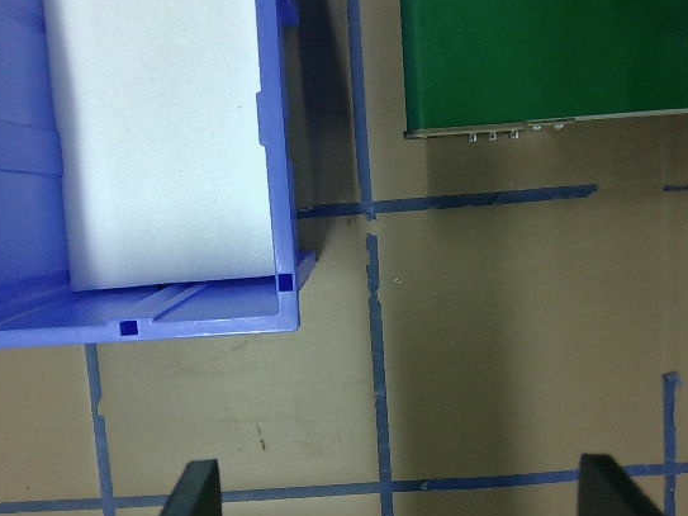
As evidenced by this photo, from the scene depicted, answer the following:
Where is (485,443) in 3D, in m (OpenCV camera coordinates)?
(0.119, 0.155, 0.488)

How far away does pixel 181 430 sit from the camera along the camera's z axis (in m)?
0.498

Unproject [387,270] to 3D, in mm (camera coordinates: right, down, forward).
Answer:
(35, 10, 476)

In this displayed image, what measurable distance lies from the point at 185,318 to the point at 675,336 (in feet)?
1.261

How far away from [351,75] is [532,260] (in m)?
0.206

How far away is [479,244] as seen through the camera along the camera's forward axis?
470 millimetres

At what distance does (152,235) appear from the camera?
0.443 metres

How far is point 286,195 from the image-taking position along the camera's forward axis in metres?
0.338

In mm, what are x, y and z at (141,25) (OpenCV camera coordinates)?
(-148, -169, 430)

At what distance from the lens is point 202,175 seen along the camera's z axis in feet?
1.436

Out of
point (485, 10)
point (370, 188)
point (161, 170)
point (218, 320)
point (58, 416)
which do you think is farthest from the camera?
point (58, 416)

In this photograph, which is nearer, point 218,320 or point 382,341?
point 218,320

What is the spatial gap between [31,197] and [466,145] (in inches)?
12.60

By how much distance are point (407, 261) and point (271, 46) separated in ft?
0.693

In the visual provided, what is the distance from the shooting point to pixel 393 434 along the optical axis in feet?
1.610

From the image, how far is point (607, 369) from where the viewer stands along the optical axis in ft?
1.566

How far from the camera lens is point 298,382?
19.27 inches

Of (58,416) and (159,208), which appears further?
(58,416)

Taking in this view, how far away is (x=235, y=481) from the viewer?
0.501 metres

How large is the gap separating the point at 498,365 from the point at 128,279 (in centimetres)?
30.1

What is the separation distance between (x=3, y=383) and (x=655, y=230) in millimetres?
554

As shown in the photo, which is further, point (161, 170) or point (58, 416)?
point (58, 416)

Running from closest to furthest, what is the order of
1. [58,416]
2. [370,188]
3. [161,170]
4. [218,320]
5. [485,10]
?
[218,320] < [485,10] < [161,170] < [370,188] < [58,416]
